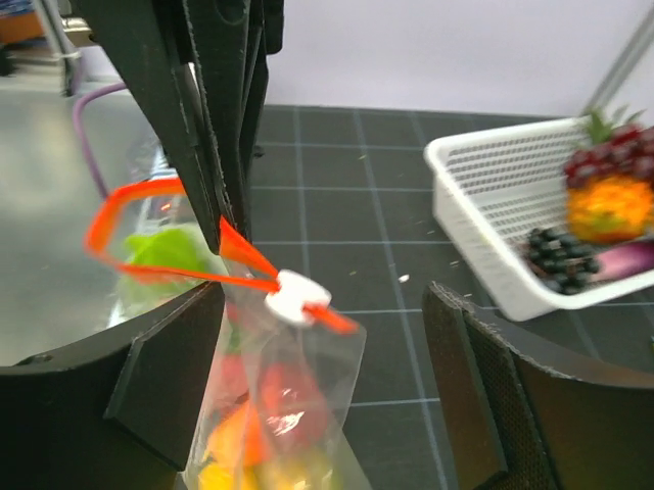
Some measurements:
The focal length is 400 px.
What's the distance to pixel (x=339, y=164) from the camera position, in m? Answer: 0.629m
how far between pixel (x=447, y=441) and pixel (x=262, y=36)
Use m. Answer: 0.376m
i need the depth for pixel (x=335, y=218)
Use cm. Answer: 55.1cm
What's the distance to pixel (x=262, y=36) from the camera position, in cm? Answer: 14.6cm
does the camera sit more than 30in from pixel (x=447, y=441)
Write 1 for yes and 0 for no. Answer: 0
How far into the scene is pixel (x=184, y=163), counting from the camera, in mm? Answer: 119mm
